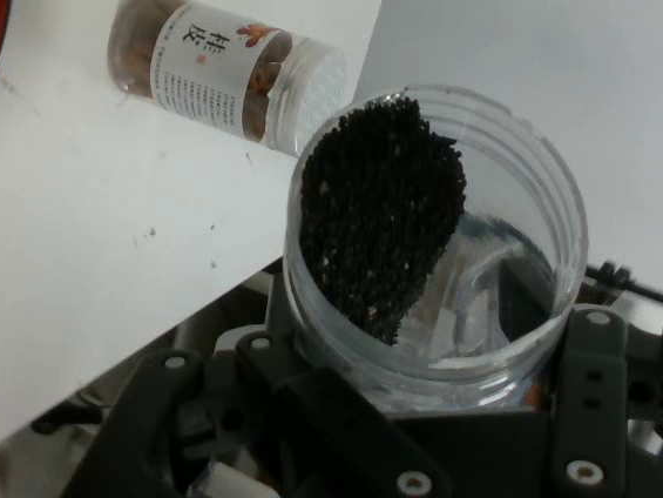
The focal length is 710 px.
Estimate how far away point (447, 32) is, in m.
1.020
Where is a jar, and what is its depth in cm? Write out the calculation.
Pixel: (259, 81)
Edges: (205, 123), (243, 18)
Span in pixels = √((243 − 205)² + (123 − 18)²) = 112 px
True span ≈ 6.0 cm
Distance = focal length × true span / span in pixels = 710 × 6.0 / 112 = 38.0 cm
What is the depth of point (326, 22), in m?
0.680
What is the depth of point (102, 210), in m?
0.446
